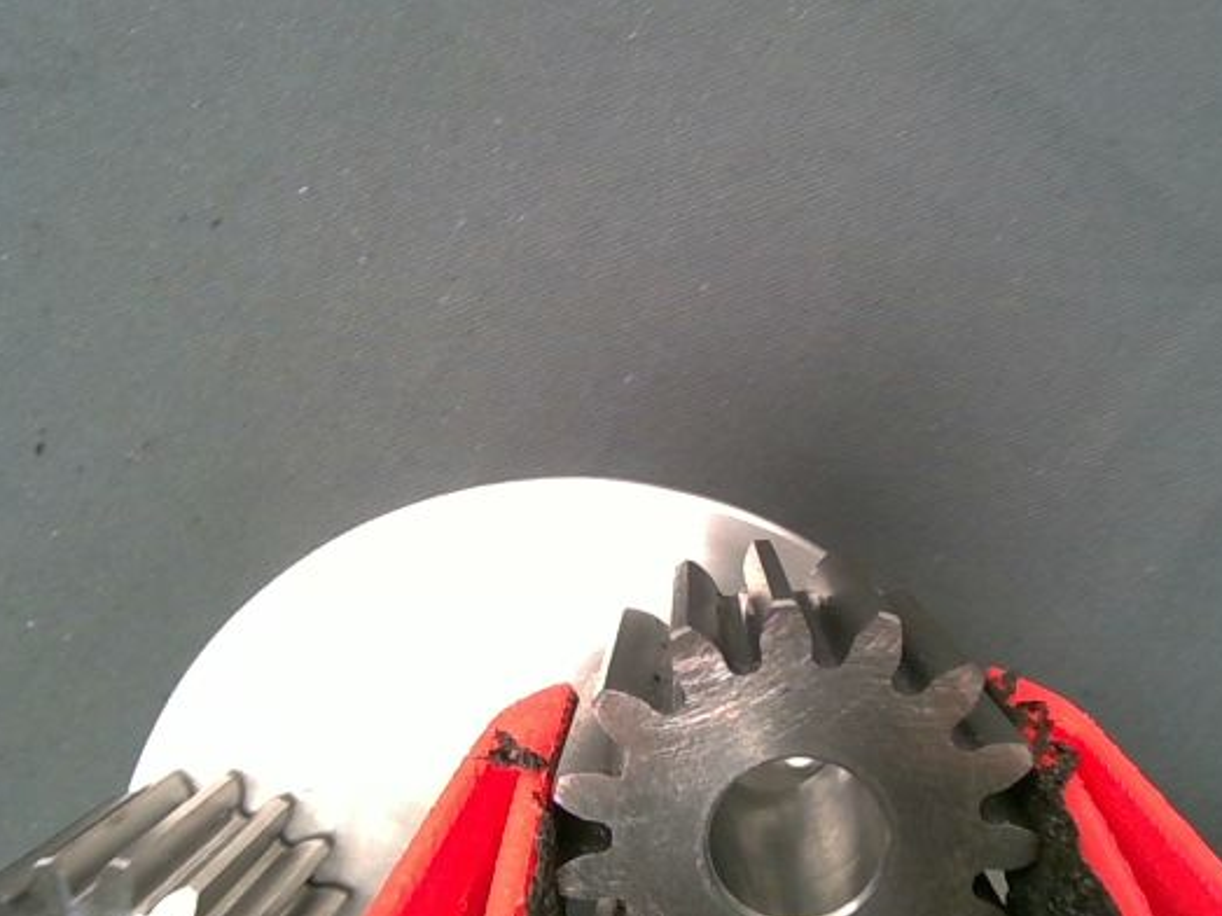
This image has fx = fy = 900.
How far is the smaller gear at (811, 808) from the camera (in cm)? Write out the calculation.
Physical span ≈ 3.6 cm
Opposite edges: (614, 752), (1016, 867)
Span in pixels = √((1016 - 614)² + (867 - 752)²) = 418 px
Depth = focal length × physical span / span in pixels = 900 × 3.6 / 418 = 7.8 cm
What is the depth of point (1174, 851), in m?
0.068
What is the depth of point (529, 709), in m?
0.086
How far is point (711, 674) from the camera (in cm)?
7.4
